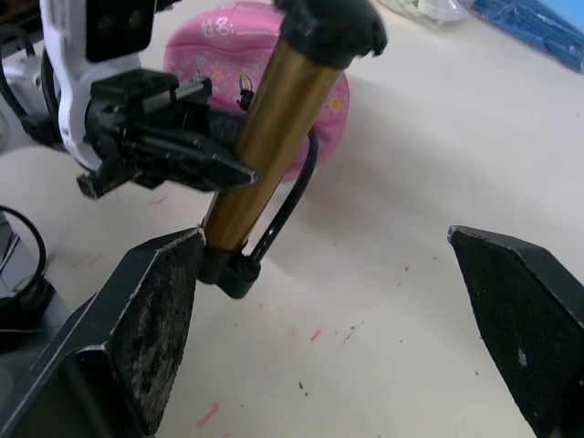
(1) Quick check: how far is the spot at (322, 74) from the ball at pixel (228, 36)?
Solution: 20.1 cm or so.
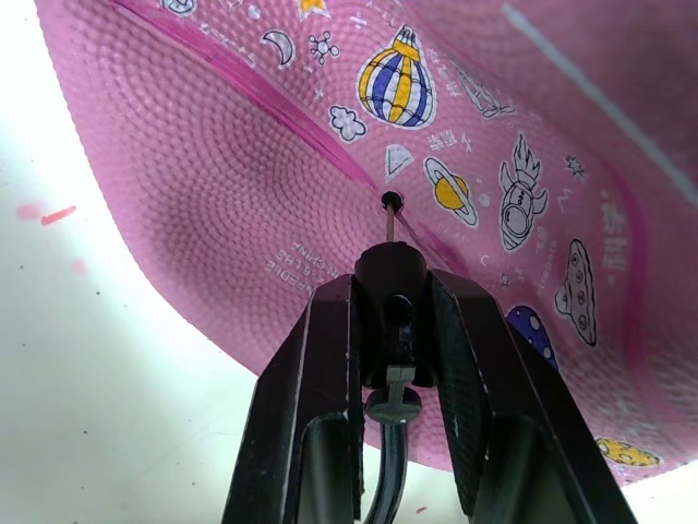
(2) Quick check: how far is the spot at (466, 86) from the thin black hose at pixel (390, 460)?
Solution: 9.0 cm or so.
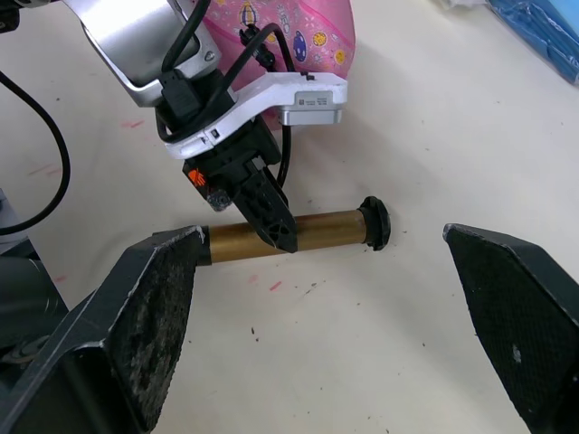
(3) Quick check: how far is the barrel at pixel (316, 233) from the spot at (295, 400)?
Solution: 12.2 cm or so.
